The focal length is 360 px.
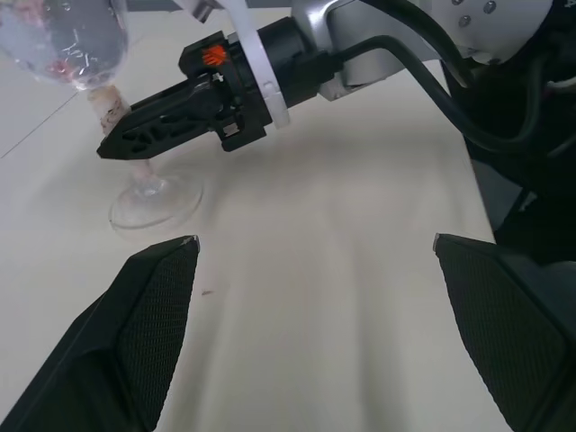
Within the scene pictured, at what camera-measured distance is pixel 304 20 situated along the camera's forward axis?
18.9cm

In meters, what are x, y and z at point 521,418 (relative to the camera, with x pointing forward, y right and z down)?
(0.066, 0.043, 0.038)

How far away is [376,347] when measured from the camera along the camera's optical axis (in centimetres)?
19.3

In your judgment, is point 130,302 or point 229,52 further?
point 229,52

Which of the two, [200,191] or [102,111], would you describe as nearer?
[102,111]

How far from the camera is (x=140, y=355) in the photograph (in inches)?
2.58

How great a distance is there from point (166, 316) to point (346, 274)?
162 millimetres

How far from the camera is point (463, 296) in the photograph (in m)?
0.088

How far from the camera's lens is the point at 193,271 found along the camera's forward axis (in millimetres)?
99

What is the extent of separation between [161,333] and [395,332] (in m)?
0.155

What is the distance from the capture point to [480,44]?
0.195 meters

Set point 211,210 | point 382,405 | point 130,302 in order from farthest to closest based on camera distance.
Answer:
point 211,210 > point 382,405 > point 130,302

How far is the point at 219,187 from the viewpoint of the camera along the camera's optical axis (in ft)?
0.921

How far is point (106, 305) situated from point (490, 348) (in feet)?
0.255

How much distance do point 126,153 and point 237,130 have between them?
0.070 metres

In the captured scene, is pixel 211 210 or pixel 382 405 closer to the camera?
pixel 382 405

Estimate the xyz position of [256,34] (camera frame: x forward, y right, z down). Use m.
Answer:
(0.182, -0.017, -0.090)

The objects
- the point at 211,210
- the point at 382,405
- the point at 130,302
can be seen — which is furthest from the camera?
the point at 211,210

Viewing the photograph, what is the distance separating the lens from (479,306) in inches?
3.18

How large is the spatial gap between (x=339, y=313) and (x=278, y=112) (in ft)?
0.396

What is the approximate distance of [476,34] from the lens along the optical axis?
0.622 ft

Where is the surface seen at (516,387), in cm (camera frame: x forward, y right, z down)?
(6.8, 4.3, 3.4)

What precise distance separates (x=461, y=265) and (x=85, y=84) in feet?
0.628
